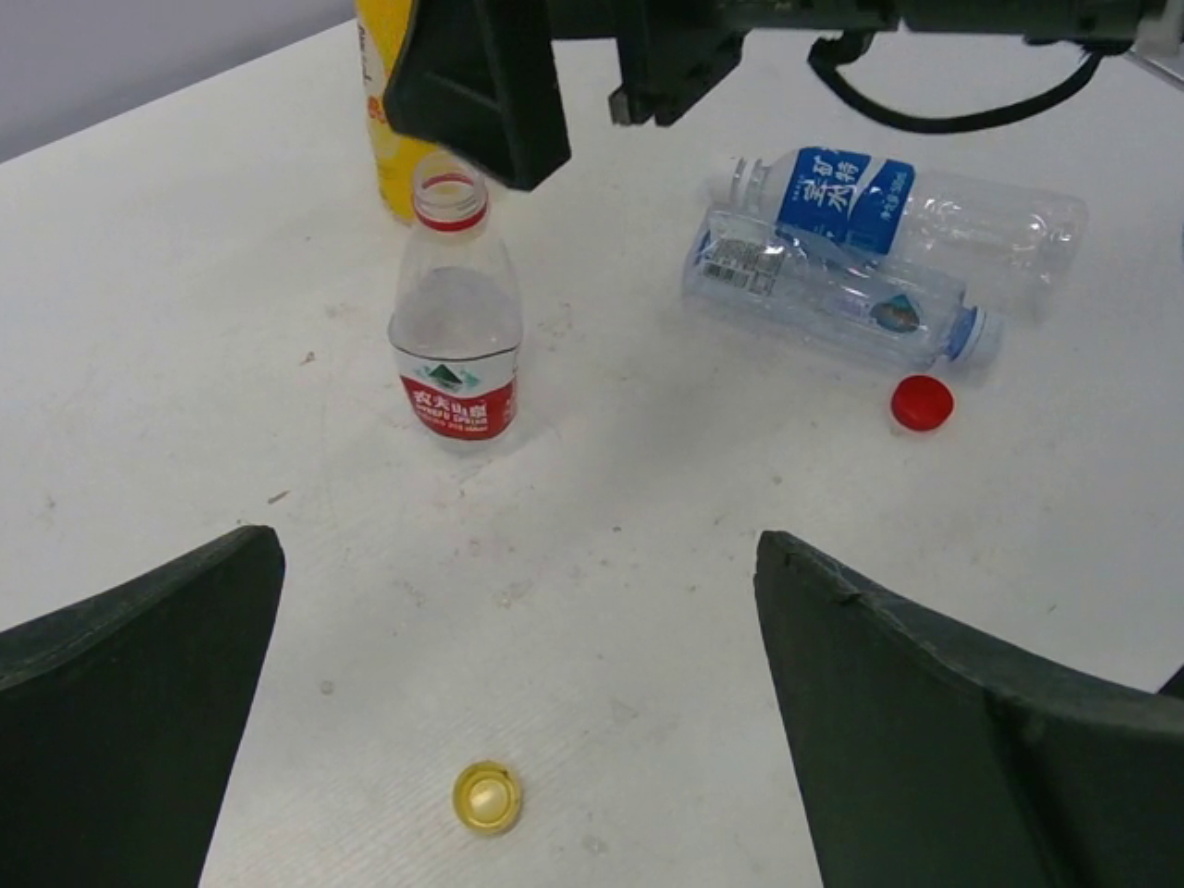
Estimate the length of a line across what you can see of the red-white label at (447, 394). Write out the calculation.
True span ≈ 5.4 cm
Endpoints: (407, 394), (515, 394)
Span in the image = 515 − 407 = 108 px
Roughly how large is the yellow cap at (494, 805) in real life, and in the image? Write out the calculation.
True span ≈ 3.2 cm
Endpoints: (462, 773), (513, 824)
Span in the image = √((513 − 462)² + (824 − 773)²) = 72 px
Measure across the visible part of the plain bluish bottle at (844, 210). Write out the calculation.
True span ≈ 24.0 cm
Endpoints: (710, 181), (1069, 261)
Span in the image = √((1069 − 710)² + (261 − 181)²) = 368 px
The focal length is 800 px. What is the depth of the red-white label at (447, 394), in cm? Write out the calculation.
Distance = focal length × true span ÷ span in the image = 800 × 5.4 ÷ 108 = 40.0 cm
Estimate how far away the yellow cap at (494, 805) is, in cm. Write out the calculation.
Distance = focal length × true span ÷ span in the image = 800 × 3.2 ÷ 72 = 35.6 cm
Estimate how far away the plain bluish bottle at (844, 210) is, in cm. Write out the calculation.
Distance = focal length × true span ÷ span in the image = 800 × 24.0 ÷ 368 = 52.2 cm
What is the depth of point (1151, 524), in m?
0.429
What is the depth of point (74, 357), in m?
0.482
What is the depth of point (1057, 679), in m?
0.080
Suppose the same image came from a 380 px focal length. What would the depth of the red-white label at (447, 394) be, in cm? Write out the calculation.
Distance = focal length × true span ÷ span in the image = 380 × 5.4 ÷ 108 = 19.0 cm
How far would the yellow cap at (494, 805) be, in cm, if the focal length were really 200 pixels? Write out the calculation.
Distance = focal length × true span ÷ span in the image = 200 × 3.2 ÷ 72 = 8.9 cm
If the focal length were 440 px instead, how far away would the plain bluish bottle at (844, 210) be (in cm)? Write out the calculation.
Distance = focal length × true span ÷ span in the image = 440 × 24.0 ÷ 368 = 28.7 cm
